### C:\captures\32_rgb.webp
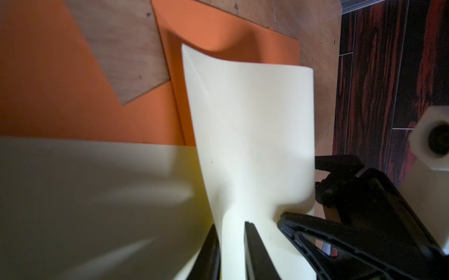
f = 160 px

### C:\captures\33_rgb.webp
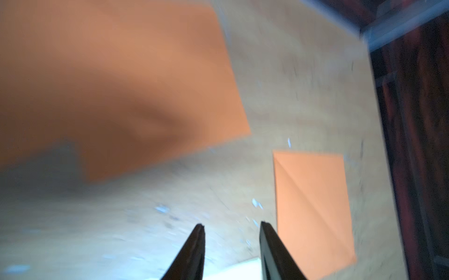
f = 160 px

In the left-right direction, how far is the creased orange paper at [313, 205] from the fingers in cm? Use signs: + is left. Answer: -14.4
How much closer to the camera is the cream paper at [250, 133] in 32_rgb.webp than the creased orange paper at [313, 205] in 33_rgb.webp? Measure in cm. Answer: 17.2
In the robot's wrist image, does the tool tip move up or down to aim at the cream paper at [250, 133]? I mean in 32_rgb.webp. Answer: up
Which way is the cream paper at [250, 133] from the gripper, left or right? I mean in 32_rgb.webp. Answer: right
